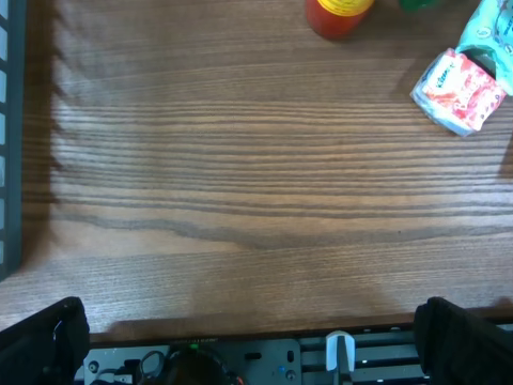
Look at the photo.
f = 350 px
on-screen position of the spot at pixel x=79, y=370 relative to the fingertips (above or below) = below
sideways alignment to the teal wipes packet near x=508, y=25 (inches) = right by 9.6
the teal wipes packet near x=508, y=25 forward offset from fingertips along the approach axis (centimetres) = 30.1
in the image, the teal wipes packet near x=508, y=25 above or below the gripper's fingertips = above
